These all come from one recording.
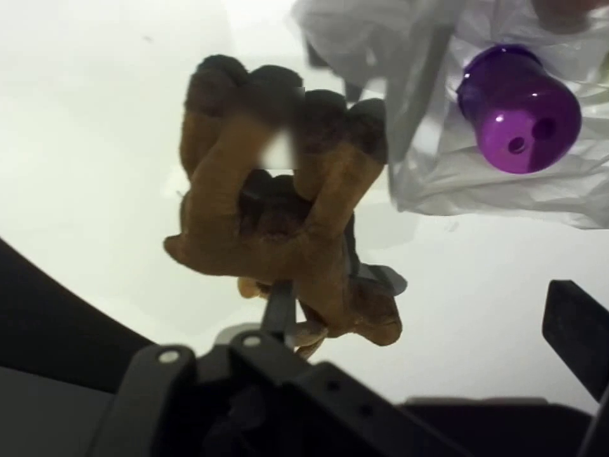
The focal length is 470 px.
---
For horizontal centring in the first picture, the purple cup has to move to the left.
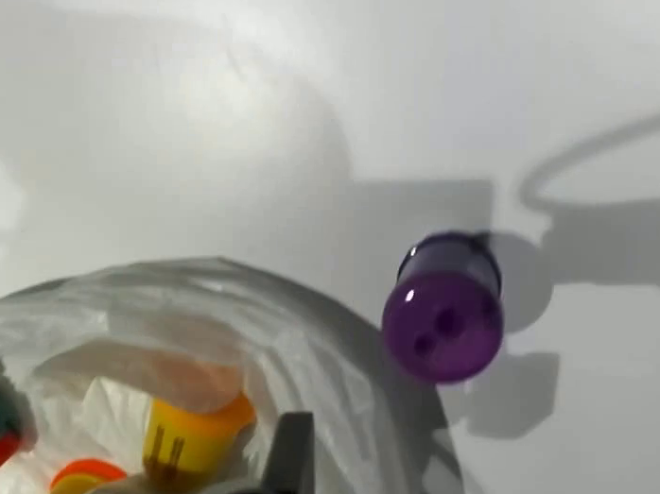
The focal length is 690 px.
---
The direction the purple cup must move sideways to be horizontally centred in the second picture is left.
